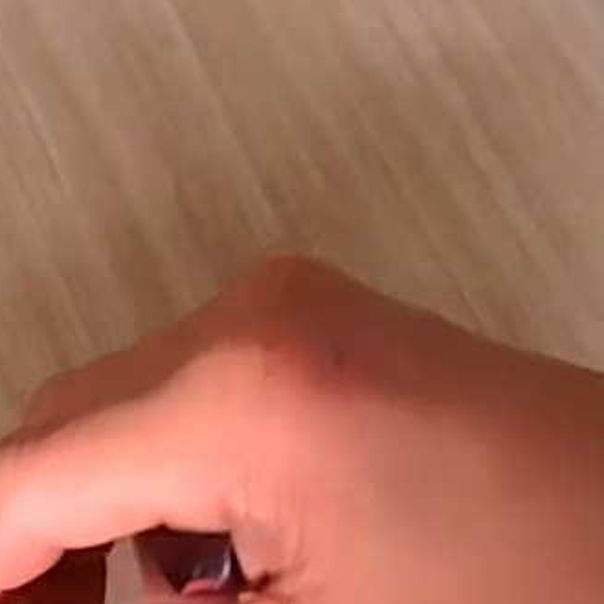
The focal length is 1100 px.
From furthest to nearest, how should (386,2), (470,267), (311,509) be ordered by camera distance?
(386,2) > (470,267) > (311,509)

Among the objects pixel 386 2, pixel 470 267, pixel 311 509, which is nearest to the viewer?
pixel 311 509

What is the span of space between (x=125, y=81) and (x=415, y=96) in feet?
0.70

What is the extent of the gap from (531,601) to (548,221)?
629 millimetres

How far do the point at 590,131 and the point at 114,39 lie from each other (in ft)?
1.16

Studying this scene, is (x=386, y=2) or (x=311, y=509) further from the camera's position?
(x=386, y=2)

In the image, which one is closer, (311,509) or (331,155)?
(311,509)

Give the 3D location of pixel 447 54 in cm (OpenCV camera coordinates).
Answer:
(10.8, -18.5, 81.5)

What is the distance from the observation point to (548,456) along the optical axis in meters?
0.17

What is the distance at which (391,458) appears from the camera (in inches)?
6.30

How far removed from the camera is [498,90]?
805 mm

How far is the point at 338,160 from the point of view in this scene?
78.2 centimetres

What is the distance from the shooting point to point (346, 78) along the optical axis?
80.8cm

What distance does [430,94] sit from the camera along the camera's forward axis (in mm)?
805

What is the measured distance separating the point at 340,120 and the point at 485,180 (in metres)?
0.11

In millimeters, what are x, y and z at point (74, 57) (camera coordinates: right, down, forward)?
(-168, -180, 793)

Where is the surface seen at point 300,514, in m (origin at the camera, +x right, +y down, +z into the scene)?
(0.000, 0.030, 0.159)

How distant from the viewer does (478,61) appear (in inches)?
31.94

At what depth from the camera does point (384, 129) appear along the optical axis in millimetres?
793

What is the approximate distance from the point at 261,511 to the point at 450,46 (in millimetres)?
704

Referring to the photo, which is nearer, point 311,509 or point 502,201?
point 311,509

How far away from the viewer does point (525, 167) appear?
0.79m

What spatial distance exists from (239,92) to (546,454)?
2.149 feet
